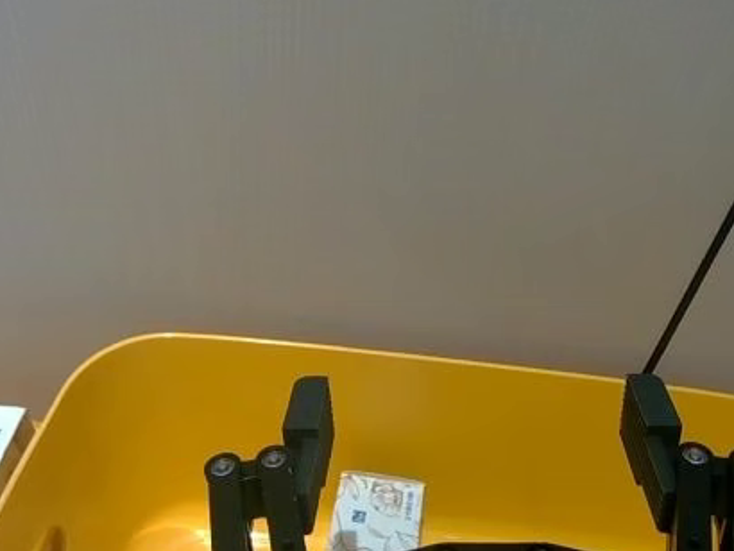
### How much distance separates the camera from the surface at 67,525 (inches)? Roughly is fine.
about 10 in

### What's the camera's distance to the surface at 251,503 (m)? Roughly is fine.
about 0.15 m

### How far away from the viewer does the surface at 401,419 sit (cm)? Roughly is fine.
about 29 cm

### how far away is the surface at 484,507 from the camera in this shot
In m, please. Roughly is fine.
about 0.32 m

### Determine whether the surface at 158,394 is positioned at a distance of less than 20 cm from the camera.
nope

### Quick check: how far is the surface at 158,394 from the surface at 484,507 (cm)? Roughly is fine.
about 15 cm

